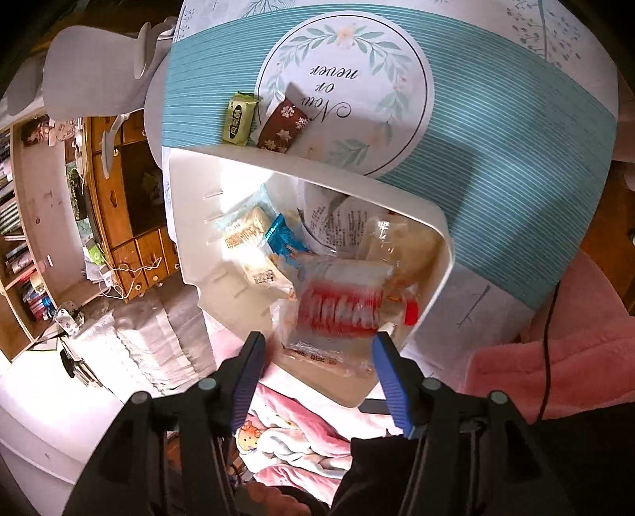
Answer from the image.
Could you tell me how far apart the brown packet at 283,123 and the green packet at 238,119 really are? I need it in centimetres. 7.1
Estimate the distance from the camera to the brown packet at 283,123. I need it in centimetres. 20.7
What's the range from the camera to the surface at 176,127? I need it in centimetres. 31.9
is the surface at 291,79 nearer to camera compared to the green packet at 238,119 yes
How far is the surface at 157,139 from where the picture was taken? I need it in centimetres. 66.0
Given the surface at 352,143 and the surface at 273,472, return the one closer to the camera. surface at 352,143
How distant is the surface at 335,373 from the surface at 273,472? I need it in centimetres. 102.5
